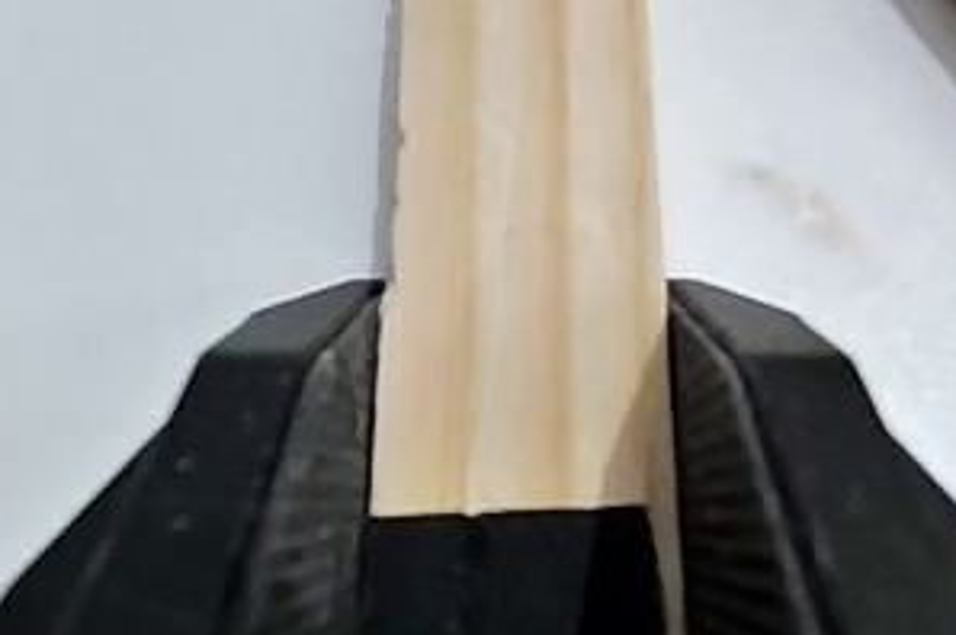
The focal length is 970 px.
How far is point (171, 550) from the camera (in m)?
0.061
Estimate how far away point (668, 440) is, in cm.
9.0
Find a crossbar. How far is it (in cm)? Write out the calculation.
Pixel: (518, 33)
Opposite edges: (386, 205), (656, 205)
Apparent size = 656 - 386 = 270 px
True size ≈ 2.8 cm
Depth = focal length · true size / apparent size = 970 · 2.8 / 270 = 10.1 cm
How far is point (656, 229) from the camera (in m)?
0.100
